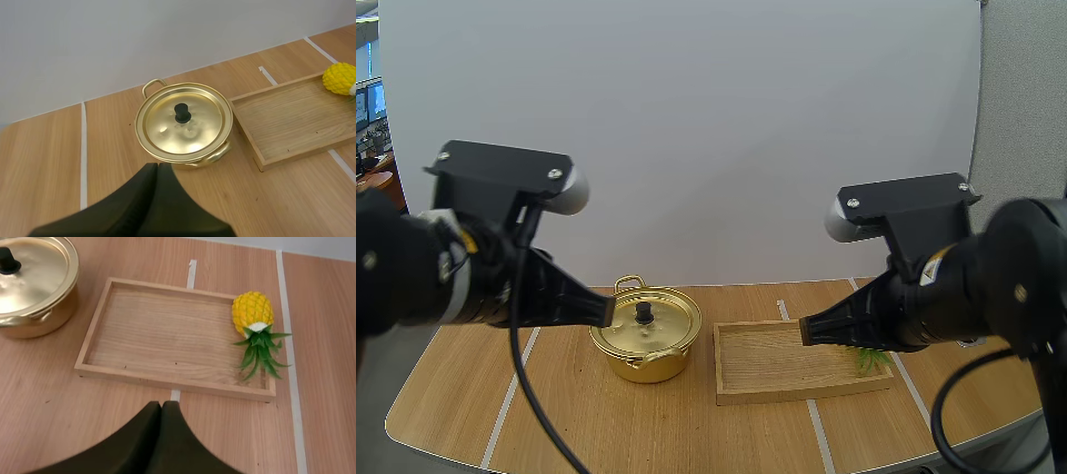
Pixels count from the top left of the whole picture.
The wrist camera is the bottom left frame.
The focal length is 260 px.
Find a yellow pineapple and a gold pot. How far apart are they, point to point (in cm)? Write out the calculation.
Yellow pineapple: at (253, 315), depth ≈ 34.5 cm
Gold pot: at (25, 273), depth ≈ 32.8 cm
Offset in the image plane ≈ 30.1 cm
Depth offset = 34.5 − 32.8 = 1.7 cm
Total distance = √(offset in the image plane² + depth offset²) = √(30.1² + 1.7²) = 30.1 cm
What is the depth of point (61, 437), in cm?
30.7
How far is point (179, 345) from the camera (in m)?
0.374
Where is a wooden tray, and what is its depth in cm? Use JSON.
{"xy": [157, 337], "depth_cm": 37.8}
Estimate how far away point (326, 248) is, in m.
0.494
